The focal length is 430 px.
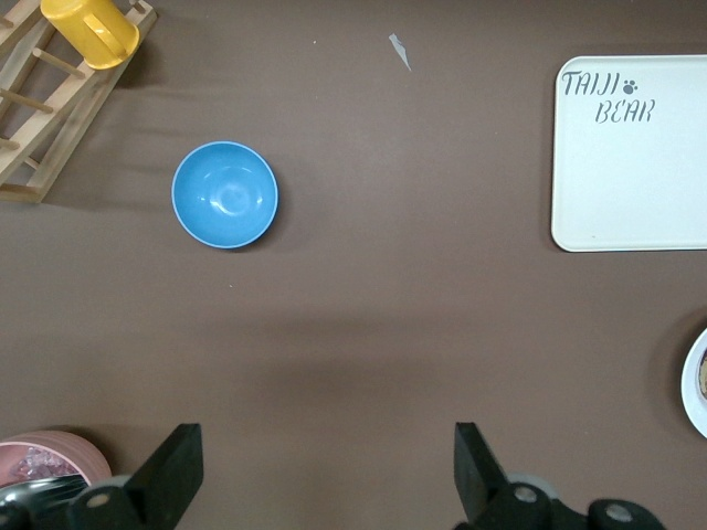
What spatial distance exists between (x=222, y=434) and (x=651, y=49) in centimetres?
81.3

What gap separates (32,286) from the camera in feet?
1.964

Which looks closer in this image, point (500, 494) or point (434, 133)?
point (500, 494)

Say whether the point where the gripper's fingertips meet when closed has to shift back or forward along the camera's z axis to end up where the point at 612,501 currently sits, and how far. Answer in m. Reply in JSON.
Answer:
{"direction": "back", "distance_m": 0.065}

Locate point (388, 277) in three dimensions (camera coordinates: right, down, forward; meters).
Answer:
(0.044, 0.011, 0.608)

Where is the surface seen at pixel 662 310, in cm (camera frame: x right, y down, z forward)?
(44.8, 6.0, 62.3)

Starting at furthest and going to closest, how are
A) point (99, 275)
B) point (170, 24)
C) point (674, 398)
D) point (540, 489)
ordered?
point (674, 398)
point (99, 275)
point (170, 24)
point (540, 489)

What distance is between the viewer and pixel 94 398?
619 millimetres

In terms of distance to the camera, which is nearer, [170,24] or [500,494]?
[500,494]

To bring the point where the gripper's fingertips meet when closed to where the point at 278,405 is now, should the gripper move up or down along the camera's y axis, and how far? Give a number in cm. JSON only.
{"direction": "down", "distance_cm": 13.7}

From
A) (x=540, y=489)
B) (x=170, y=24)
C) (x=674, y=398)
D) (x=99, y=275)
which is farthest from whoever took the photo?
(x=674, y=398)

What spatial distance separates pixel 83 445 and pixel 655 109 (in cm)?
91.6

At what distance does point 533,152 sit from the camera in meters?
0.593

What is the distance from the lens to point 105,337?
0.609 m

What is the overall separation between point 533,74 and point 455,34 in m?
0.119

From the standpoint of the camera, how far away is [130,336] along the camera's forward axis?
0.609 metres

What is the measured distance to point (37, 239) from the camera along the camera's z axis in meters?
0.591

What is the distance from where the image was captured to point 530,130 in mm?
589

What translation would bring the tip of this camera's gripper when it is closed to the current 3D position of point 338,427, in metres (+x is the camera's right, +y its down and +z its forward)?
(-0.017, 0.171, 0.467)

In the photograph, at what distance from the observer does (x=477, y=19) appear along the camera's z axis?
57.1 centimetres

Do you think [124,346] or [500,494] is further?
[124,346]

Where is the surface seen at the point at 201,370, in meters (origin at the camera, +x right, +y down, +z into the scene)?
(-0.225, 0.145, 0.617)

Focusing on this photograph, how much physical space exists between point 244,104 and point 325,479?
0.554m

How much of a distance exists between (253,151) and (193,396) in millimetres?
361

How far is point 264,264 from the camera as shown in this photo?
0.602 metres

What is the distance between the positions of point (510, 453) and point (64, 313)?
0.684 metres

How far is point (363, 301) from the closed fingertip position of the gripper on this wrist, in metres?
0.448
